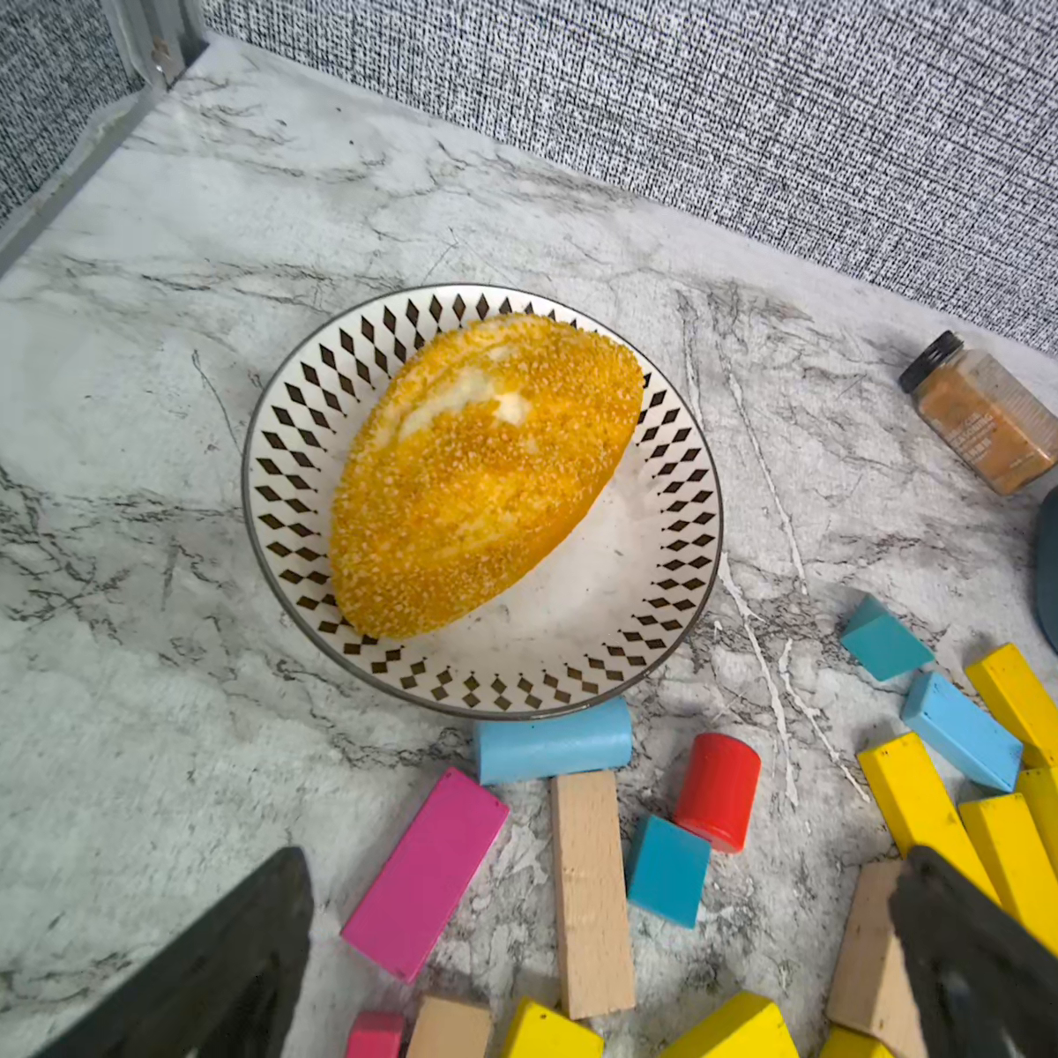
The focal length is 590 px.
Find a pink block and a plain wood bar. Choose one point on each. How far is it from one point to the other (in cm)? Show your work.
Pink block: pixel (426, 870), depth ≈ 20.5 cm
Plain wood bar: pixel (589, 889), depth ≈ 21.7 cm
Offset across the image ≈ 5.8 cm
Depth offset = 21.7 − 20.5 = 1.2 cm
Distance = √(offset across the image² + depth offset²) = √(5.8² + 1.2²) = 5.9 cm
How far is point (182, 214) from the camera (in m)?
0.31
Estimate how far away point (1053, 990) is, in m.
0.07
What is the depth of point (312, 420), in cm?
25.5
